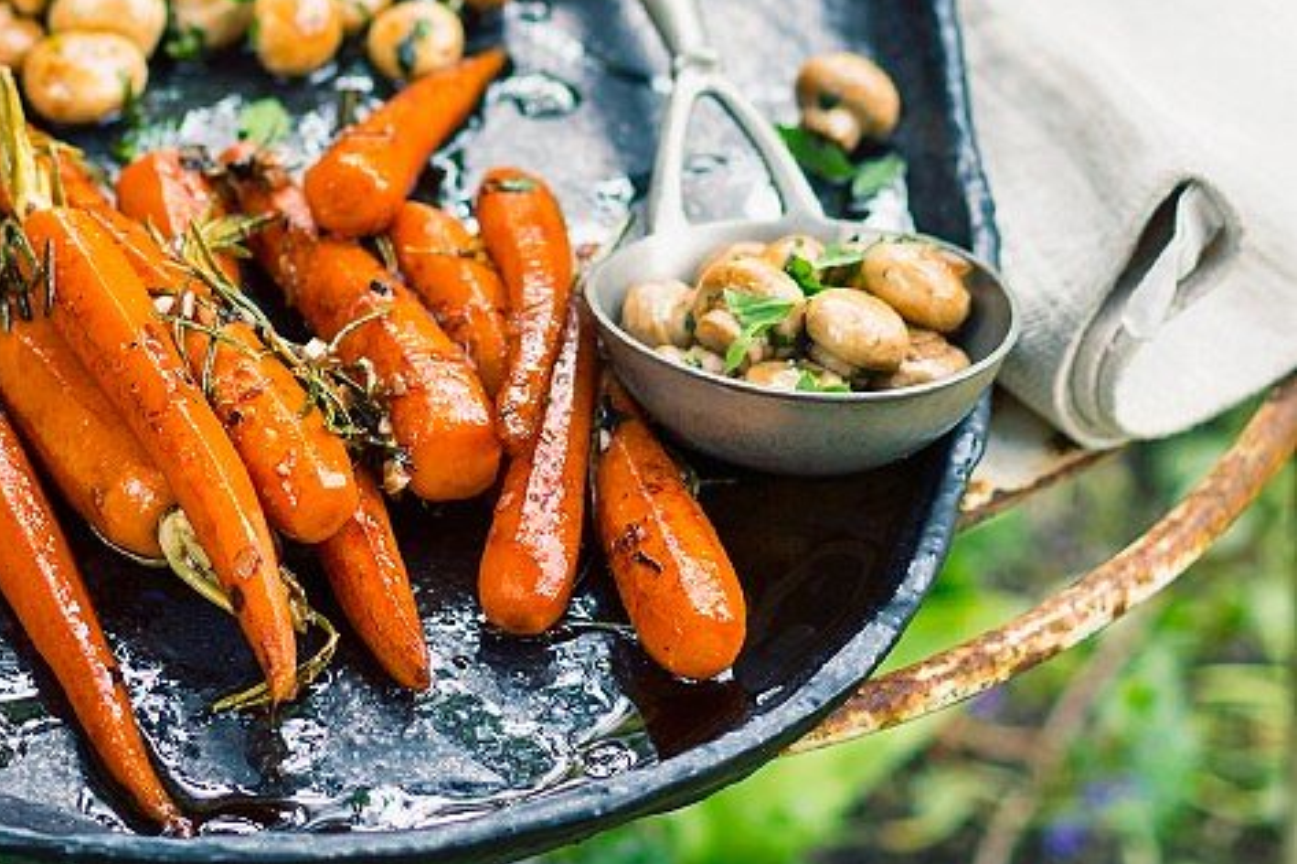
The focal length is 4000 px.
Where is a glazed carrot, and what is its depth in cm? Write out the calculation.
Position in the image: (154, 396)
Endpoints: (4, 89), (294, 692)
Apparent span = √((294 − 4)² + (692 − 89)²) = 669 px
True span ≈ 15.2 cm
Depth = focal length × true span ÷ apparent span = 4000 × 15.2 ÷ 669 = 90.9 cm
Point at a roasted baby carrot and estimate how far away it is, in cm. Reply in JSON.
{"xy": [12, 338], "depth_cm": 94.4}
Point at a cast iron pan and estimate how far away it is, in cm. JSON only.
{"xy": [338, 755], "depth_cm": 88.5}
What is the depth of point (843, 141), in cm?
104.2
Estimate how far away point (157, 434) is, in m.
0.906
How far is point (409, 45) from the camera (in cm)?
106.3
